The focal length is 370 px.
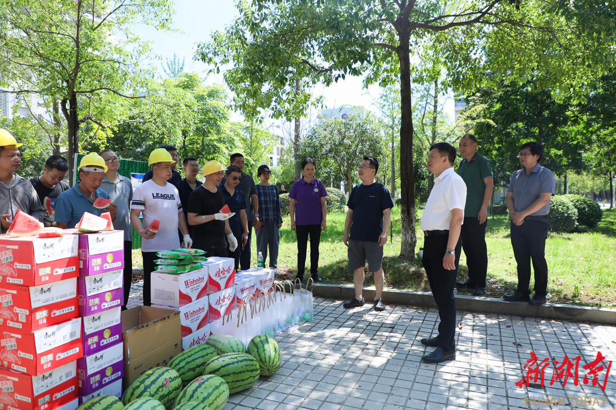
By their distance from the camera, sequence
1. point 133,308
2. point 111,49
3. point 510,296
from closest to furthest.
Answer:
point 133,308
point 510,296
point 111,49

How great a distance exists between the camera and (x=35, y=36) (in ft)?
32.7

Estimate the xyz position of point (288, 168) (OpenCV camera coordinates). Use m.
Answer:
(-2.36, -4.51, 45.97)

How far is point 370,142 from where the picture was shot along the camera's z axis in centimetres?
2397

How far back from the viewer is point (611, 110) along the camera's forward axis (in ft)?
50.3

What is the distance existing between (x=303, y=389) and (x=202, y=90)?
29556 mm

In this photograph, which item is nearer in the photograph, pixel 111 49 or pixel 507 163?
pixel 111 49

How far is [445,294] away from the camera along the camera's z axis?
4.18 m

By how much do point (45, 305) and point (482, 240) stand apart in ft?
19.6

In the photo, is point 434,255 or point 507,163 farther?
point 507,163

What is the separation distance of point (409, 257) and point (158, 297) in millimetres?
5411

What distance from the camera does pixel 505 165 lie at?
90.4 feet

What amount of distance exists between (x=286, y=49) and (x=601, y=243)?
35.3ft

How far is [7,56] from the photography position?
10469 millimetres

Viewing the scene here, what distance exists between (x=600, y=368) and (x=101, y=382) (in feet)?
15.9

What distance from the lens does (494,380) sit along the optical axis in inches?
146

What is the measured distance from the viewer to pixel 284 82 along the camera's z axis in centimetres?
793

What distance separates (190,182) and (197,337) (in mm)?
2930

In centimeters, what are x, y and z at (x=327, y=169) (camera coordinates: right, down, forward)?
(131, -246, 2555)

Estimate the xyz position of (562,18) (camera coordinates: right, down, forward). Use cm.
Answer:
(557, -409, 816)

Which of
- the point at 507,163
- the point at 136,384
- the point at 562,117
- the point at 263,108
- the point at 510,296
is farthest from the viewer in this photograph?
the point at 507,163

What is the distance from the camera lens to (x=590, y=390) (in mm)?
3473

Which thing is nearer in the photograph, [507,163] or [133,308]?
[133,308]
